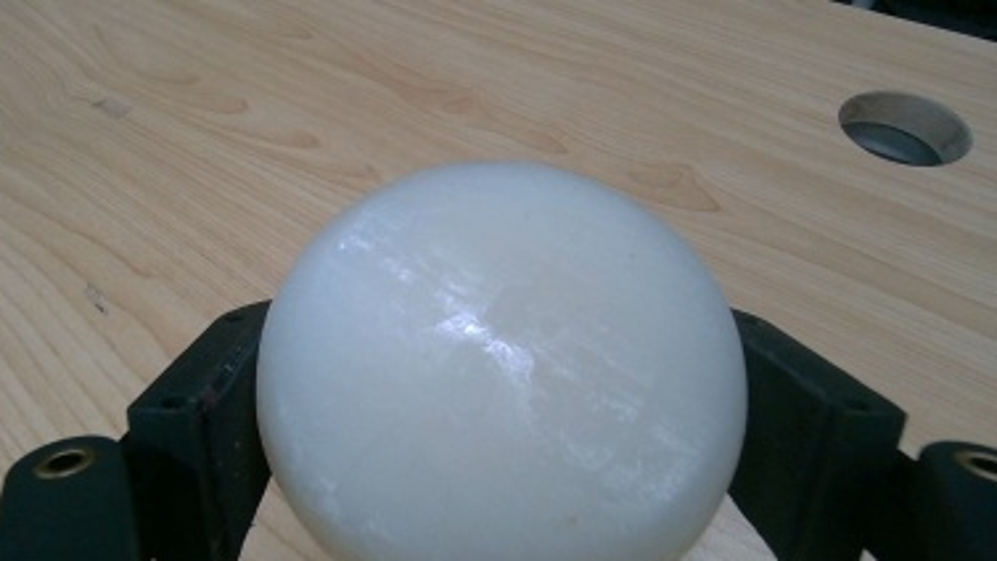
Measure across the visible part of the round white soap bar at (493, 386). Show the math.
Real span ≈ 6.1 cm
Endpoints: (300, 258), (702, 526)
Span in pixels = √((702 - 300)² + (526 - 258)²) = 483 px
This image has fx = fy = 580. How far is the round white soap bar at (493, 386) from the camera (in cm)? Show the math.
Depth = focal length × real span / span in pixels = 580 × 6.1 / 483 = 7.3 cm
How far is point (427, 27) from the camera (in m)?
0.314
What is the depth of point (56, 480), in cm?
6.1
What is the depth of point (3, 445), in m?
0.191
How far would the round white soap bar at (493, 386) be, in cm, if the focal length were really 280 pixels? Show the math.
Depth = focal length × real span / span in pixels = 280 × 6.1 / 483 = 3.5 cm
